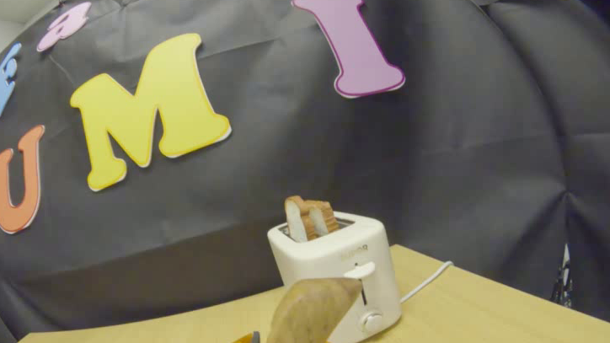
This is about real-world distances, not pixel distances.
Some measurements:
The distance of pixel (152, 218) from pixel (282, 62) is about 427 millimeters.
Measured from the camera, pixel (157, 95) is 491 millimeters away.
The actual distance between pixel (437, 121) and pixel (157, 95) is close to 562 millimeters.
Relative to the camera, pixel (289, 57) sits at a depth of 497 millimeters.
The z-distance from the camera to pixel (152, 218) is 480 millimeters.
The range from the camera to pixel (437, 121) is 521 millimeters.
